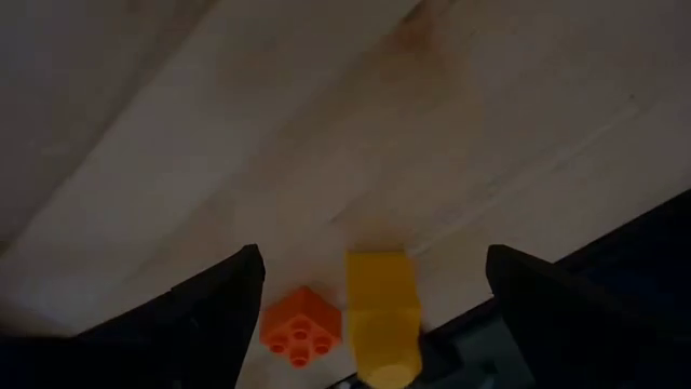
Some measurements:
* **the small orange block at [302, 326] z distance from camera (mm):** 175
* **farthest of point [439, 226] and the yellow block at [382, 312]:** point [439, 226]
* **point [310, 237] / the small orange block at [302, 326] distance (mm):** 45
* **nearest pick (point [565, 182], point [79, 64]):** point [79, 64]
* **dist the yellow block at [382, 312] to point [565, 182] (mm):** 104
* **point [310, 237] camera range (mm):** 173
